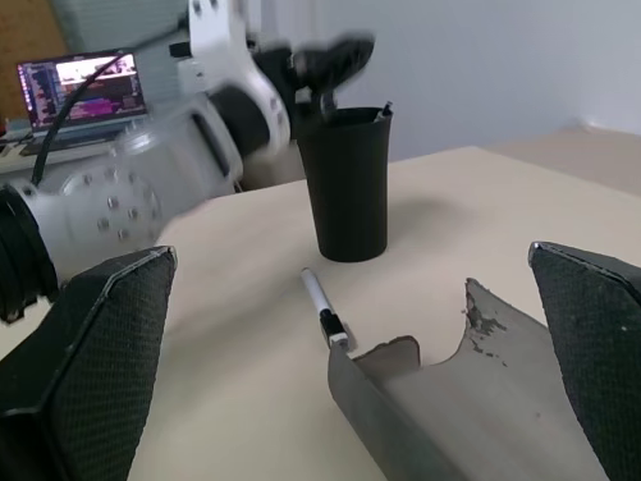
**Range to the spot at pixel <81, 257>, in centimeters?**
Approximately 24.0 cm.

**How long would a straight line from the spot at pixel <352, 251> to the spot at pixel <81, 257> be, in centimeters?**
My estimate is 23.3 cm.

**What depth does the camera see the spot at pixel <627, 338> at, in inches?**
Maybe 2.9 in.

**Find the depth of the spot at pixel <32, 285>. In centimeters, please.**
Depth: 22.9 cm.

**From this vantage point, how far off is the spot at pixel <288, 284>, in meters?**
It's 0.405 m away.

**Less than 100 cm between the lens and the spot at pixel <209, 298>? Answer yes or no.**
Yes

